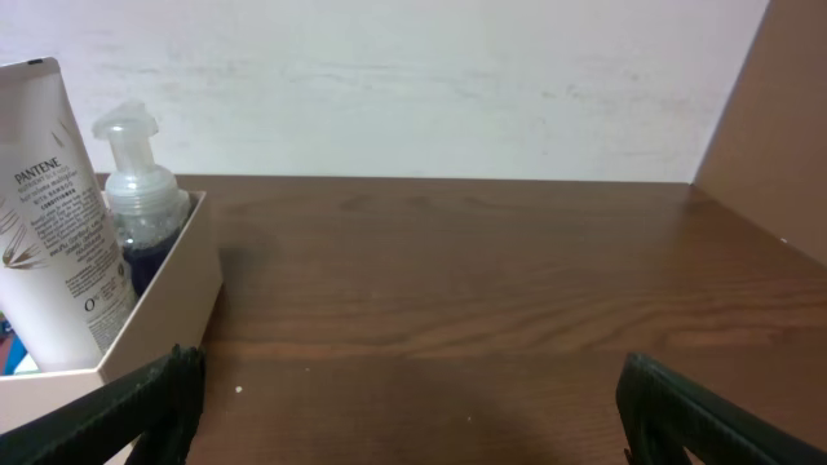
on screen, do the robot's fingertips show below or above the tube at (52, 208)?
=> Below
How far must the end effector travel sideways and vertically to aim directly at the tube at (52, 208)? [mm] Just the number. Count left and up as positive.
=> +157, +4
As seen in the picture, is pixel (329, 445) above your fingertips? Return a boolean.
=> False
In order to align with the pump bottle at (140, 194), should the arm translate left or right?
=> left
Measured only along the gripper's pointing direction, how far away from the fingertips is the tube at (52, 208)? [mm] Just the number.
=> 96
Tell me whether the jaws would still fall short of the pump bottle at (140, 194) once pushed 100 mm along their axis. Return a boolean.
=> True
